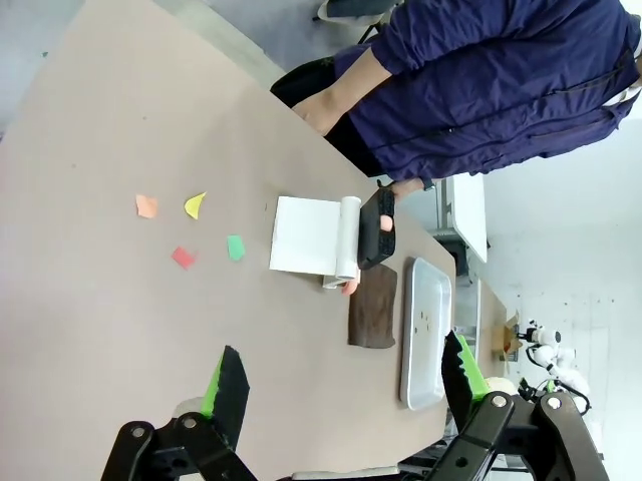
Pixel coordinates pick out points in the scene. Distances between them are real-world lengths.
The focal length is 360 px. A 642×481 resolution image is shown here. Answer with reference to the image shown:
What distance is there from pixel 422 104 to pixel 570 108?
30.0 centimetres

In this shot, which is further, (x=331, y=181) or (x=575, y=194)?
(x=575, y=194)

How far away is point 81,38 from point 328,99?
0.470 metres

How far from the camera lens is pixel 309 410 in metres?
0.511

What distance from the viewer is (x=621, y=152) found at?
219.5cm

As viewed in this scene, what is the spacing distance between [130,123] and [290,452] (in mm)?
464

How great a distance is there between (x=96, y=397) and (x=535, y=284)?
161.20 inches

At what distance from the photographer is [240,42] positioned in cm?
167.3

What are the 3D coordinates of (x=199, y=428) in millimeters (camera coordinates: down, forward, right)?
(48, 91, -37)

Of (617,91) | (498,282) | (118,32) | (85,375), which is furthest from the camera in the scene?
(498,282)

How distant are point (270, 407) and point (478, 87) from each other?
0.623 metres

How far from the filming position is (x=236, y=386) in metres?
0.125

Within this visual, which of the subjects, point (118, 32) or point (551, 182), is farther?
point (551, 182)

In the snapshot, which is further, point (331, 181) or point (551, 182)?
point (551, 182)

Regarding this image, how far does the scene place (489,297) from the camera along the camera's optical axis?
2315mm

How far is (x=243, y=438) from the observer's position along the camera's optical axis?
1.317 feet

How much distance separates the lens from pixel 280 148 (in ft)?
1.623

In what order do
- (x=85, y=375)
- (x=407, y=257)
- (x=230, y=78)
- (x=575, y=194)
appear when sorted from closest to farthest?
(x=85, y=375) → (x=230, y=78) → (x=407, y=257) → (x=575, y=194)

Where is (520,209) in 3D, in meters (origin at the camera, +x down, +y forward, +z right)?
(-0.525, 3.446, 2.029)

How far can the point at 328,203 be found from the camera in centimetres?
48.6

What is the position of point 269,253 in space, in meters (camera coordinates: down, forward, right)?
(-0.009, 0.467, -0.077)

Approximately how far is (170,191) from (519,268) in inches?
159.58

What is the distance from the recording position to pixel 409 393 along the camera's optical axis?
81.5 cm
